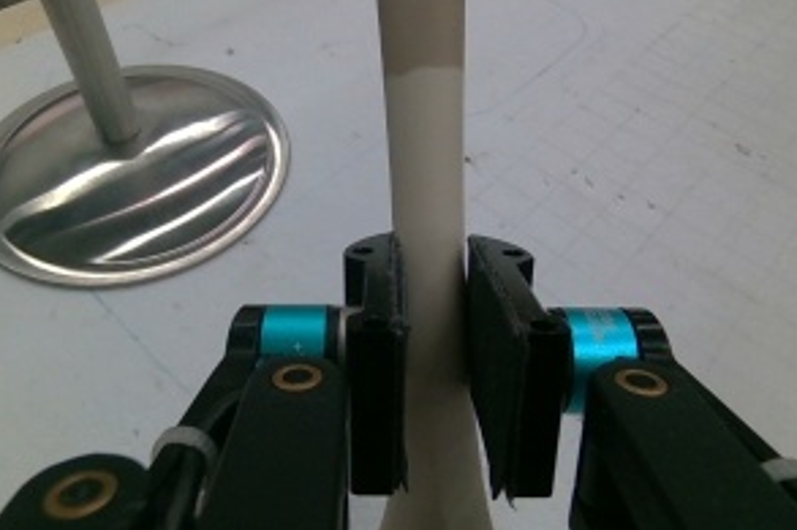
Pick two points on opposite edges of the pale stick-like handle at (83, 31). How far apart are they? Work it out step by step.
Real span ≈ 1.6 cm
Edges: (61, 41), (101, 24)
Span in the image = √((101 - 61)² + (41 - 24)²) = 43 px
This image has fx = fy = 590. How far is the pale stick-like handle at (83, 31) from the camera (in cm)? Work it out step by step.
Distance = focal length × real span / span in the image = 590 × 1.6 / 43 = 22.0 cm
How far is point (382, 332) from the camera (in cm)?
7.6
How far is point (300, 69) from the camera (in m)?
0.332
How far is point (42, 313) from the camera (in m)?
0.229
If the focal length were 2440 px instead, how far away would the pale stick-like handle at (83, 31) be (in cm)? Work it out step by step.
Distance = focal length × real span / span in the image = 2440 × 1.6 / 43 = 90.8 cm
